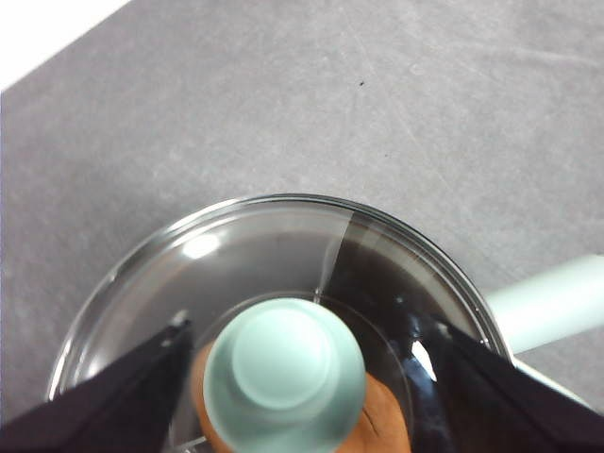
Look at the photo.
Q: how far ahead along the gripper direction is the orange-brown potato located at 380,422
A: 10 millimetres
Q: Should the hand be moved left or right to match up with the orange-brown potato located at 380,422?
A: right
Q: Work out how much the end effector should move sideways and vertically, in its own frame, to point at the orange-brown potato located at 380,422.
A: right: 24 millimetres, down: 43 millimetres
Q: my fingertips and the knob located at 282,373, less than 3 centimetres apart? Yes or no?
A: yes
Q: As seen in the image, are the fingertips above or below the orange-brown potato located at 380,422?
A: above
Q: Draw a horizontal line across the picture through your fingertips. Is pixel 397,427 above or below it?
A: below
